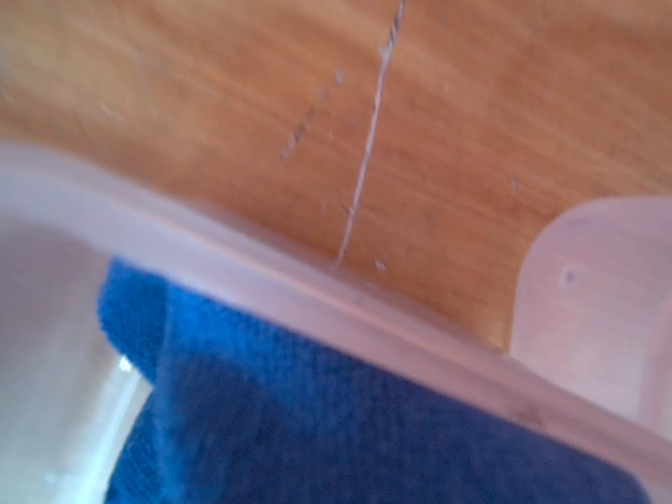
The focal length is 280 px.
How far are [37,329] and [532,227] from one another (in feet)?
0.551

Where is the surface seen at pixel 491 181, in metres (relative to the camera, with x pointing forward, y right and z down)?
(0.098, 0.055, -0.023)

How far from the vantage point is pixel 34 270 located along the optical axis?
0.085 meters

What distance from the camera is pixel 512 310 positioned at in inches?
4.24

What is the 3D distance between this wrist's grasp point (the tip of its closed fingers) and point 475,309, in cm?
5.8

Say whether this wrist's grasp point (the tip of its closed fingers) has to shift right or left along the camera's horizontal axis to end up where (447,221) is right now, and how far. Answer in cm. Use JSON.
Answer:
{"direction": "right", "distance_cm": 3.6}

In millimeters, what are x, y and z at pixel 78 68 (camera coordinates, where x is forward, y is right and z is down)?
(79, -71, -48)

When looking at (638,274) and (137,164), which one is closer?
(137,164)

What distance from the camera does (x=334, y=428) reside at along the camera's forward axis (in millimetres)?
62

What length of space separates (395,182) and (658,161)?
0.346 feet

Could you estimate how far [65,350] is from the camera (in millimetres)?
91

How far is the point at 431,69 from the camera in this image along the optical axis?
90mm

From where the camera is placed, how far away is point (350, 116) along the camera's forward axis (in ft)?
0.293

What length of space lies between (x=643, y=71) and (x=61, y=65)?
189 mm

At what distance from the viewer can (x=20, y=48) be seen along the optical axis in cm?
7.7

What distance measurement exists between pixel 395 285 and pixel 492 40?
3.25 inches

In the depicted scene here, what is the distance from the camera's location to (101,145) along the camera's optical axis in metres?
0.083

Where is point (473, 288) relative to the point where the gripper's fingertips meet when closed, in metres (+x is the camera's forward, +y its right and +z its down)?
(0.008, 0.048, -0.036)

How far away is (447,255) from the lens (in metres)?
0.101

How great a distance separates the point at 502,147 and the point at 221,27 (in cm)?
9.7

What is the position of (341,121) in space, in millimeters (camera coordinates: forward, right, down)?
(89, 2, -39)

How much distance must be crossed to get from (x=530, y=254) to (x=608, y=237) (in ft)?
0.112

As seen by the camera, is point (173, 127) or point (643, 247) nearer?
point (173, 127)
